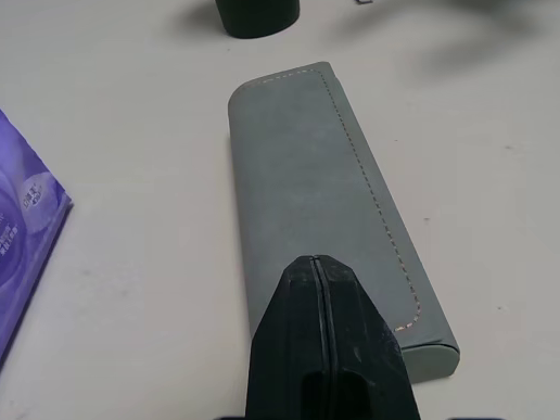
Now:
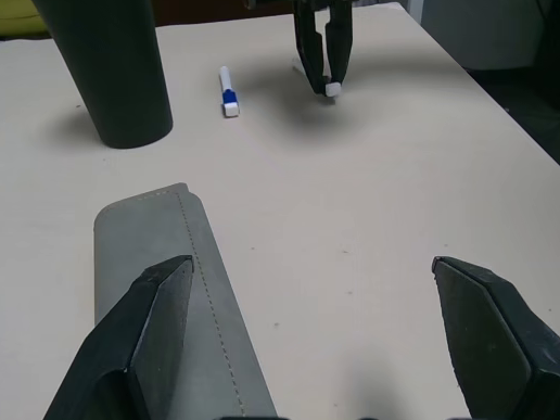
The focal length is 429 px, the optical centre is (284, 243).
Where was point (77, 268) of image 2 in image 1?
[210, 153]
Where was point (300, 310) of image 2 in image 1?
[461, 206]
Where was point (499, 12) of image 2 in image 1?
out of view
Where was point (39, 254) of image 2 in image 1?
[171, 139]
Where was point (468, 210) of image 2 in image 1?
out of view
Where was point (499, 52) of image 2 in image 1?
out of view
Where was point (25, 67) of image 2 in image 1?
out of view
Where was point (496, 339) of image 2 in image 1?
on the gripper
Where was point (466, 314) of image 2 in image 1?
on the gripper
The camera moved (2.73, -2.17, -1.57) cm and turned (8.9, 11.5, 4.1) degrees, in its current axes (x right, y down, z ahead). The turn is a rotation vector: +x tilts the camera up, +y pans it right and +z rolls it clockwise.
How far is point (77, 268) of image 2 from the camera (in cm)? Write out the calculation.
Match in image 1: (210, 153)
Lens distortion: small
With the camera's turn undone = (210, 153) rotated by (-8.9, -11.5, -4.1) degrees = (115, 227)
Shift in y = 227 - 268 = -41 px
Pixels from centre = 227 - 243 = -16 px
Depth = (focal length * move down - pixels from centre * move ahead) / shift = (429 * (-2.17) - (-16) * (-1.57)) / (-41) = (-930.93 - 25.12) / (-41) = -956.05 / (-41) = 23.3 cm
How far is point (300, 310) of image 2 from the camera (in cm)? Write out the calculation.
Match in image 1: (461, 206)
Lens distortion: small
With the camera's turn undone = (461, 206) rotated by (-8.9, -11.5, -4.1) degrees = (366, 264)
Shift in x = 366 - 300 = 66 px
Pixels from centre = 366 - 284 = 82 px
Depth = (focal length * move right - pixels from centre * move ahead) / shift = (429 * 2.73 - 82 * (-1.57)) / 66 = (1171.17 - (-128.74)) / 66 = 1299.91 / 66 = 19.7 cm
